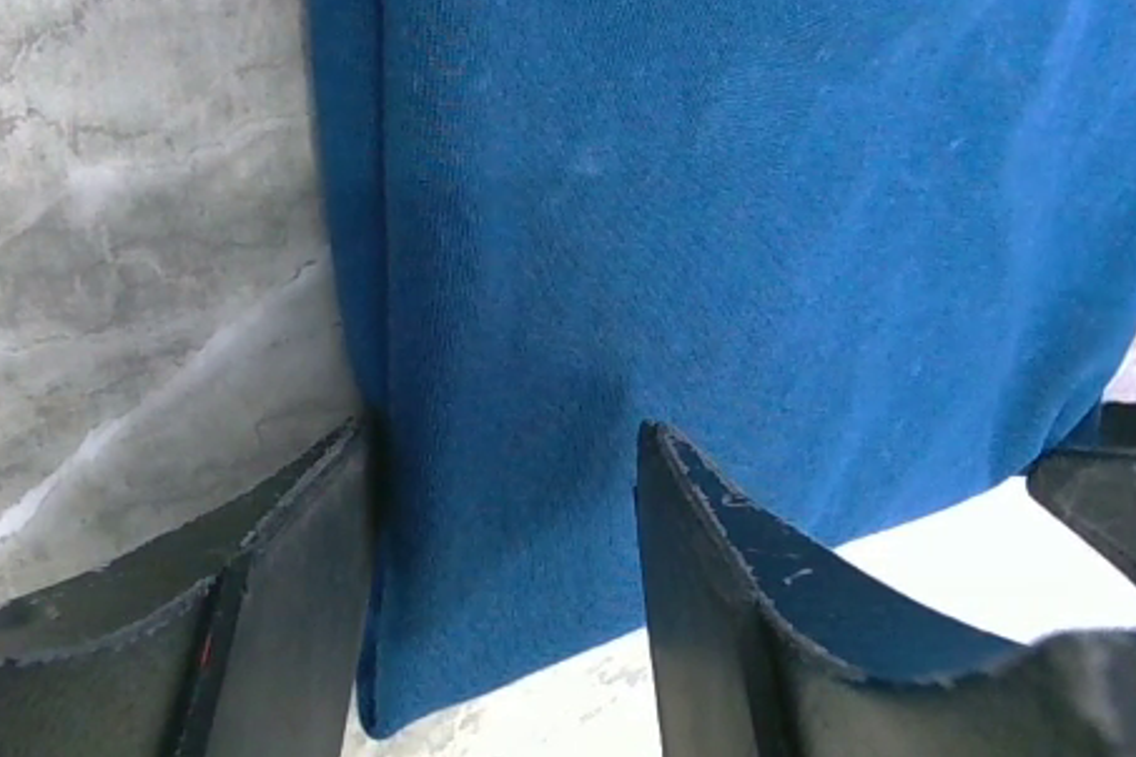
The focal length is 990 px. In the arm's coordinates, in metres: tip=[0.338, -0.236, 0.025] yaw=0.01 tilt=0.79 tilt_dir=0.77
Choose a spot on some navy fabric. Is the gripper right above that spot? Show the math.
Navy fabric: pixel (783, 66)
Going straight down, the gripper lands at: (495, 432)
Error right in the picture ≈ 0.052 m
Error up in the picture ≈ 0.052 m
Picture right, in the arm's axes = (cos(yaw), sin(yaw)) = (cos(0.01), sin(0.01)) = (1.000, 0.010)
Picture up, in the arm's axes = (-sin(yaw), cos(yaw)) = (-0.010, 1.000)
Move = error right × picture right + error up × picture up = 0.052 × (1.000, 0.010) + 0.052 × (-0.010, 1.000) = (0.051, 0.053) m
New position = tip + move = (0.338, -0.236) + (0.051, 0.053) = (0.389, -0.183) m
Distance to move = √(0.051² + 0.053²) = 0.074 m
Lined up (within 0.02 m)? 0.074 ≥ 0.02, so no
